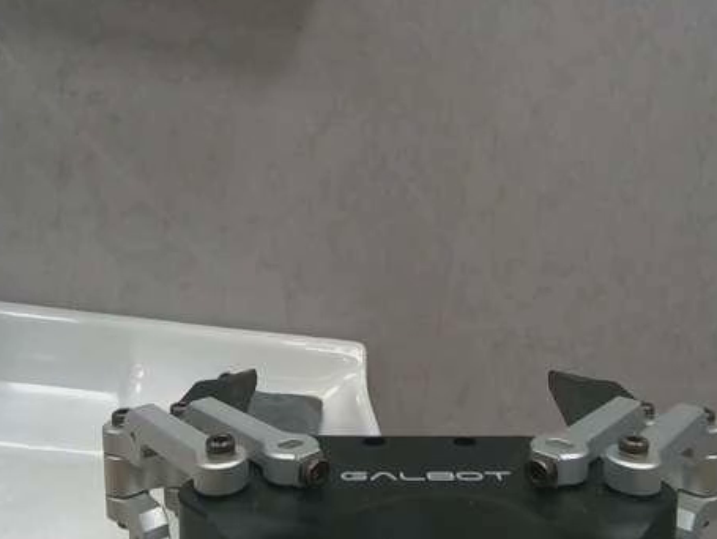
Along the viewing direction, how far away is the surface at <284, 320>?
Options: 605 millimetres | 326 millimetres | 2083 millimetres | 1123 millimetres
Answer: 605 millimetres
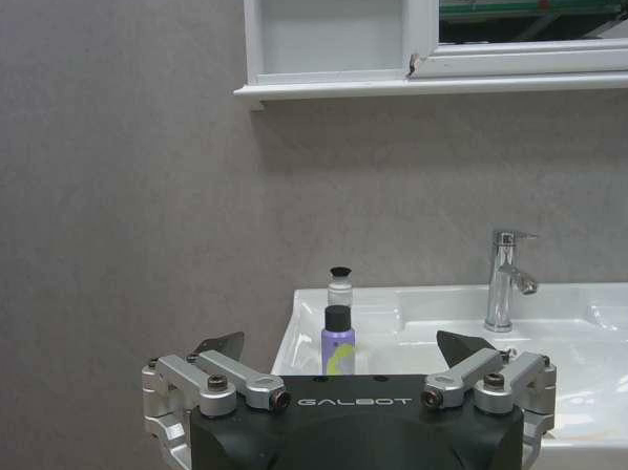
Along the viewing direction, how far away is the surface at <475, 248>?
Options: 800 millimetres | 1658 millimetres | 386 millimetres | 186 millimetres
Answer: 800 millimetres
